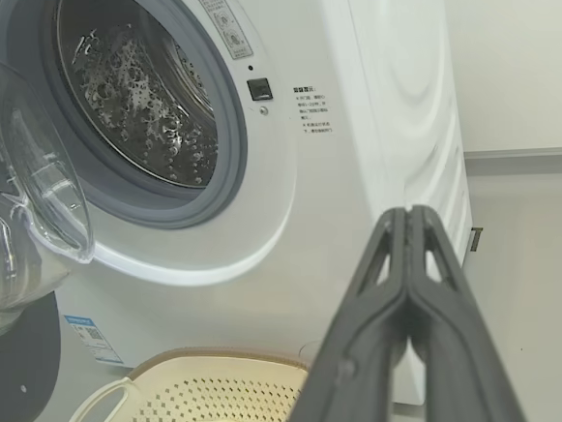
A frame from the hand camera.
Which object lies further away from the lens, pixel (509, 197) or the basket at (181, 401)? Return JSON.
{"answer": "pixel (509, 197)"}
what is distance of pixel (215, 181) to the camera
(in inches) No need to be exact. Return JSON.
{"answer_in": 23}
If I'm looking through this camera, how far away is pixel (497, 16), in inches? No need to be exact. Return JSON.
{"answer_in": 35}
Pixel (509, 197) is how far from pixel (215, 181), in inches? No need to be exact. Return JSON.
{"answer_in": 28}
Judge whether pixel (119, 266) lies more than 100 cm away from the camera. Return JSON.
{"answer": false}
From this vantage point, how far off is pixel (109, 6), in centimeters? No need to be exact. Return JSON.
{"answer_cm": 65}
